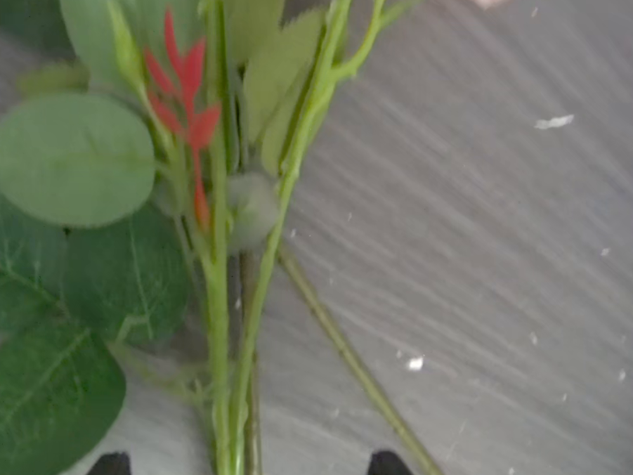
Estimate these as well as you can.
[request] Distance of the spot at pixel [503, 134] from the lens?
[reply] 0.204 m
[request] Tell me how far into the scene the spot at pixel [224, 343] sits, measured from the camera.
[reply] 0.124 m
[request] what depth is the spot at pixel [397, 209] at
[reply] 0.175 m
[request] So how far away from us is the spot at pixel [151, 204] in this picture?
[reply] 0.115 m
